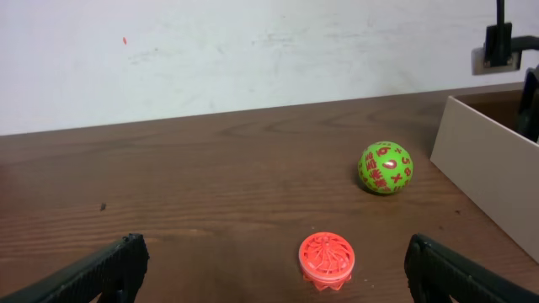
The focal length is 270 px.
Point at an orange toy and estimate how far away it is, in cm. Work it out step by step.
Location: (326, 252)
Endpoints: (300, 261), (354, 261)
Span in pixels = 354 - 300 = 54 px
Physical span ≈ 5.0 cm
Distance = focal length · physical span / span in pixels = 270 · 5.0 / 54 = 25.0 cm
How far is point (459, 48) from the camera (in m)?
0.579
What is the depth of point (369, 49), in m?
0.559
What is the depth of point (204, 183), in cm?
40.0
